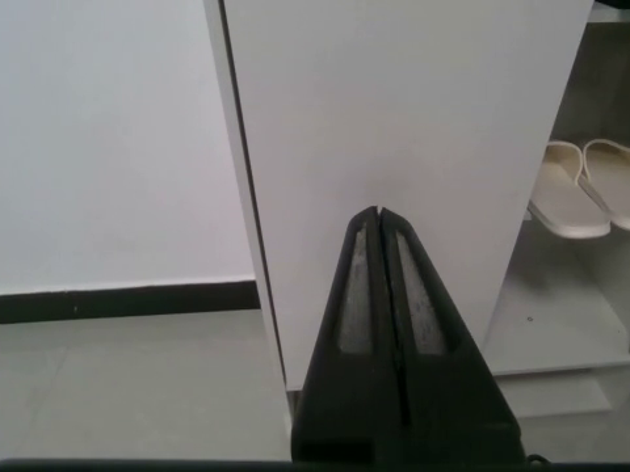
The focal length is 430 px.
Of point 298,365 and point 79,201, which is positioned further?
point 79,201

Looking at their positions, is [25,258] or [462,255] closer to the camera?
[462,255]

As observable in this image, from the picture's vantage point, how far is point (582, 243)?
2.146 feet

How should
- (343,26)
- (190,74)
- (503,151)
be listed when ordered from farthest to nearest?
(190,74)
(503,151)
(343,26)

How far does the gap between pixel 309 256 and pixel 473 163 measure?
15.6 centimetres

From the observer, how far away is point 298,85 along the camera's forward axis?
28.4cm

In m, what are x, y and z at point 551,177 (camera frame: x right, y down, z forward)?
(0.270, -0.067, 0.472)

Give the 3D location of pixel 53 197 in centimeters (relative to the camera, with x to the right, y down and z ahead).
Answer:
(-38.3, -5.7, 65.7)

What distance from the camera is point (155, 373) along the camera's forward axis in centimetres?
71.5

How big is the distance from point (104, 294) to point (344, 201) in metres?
0.589

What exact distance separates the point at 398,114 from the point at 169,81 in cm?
36.4

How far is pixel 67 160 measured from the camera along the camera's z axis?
62.0 centimetres

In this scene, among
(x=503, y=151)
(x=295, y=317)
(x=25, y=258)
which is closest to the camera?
(x=503, y=151)

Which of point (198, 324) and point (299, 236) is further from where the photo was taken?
point (198, 324)

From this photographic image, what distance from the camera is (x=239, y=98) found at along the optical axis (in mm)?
288

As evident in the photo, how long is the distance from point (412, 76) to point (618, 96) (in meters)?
0.461

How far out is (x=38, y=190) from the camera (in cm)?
64.9

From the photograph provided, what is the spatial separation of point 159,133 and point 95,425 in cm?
44.3

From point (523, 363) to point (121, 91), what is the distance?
620 millimetres

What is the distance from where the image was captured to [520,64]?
28.2 centimetres

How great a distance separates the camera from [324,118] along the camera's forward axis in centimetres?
29.9

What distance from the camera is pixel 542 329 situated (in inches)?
22.63

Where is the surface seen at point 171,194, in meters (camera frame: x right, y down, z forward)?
(-0.212, -0.061, 0.657)
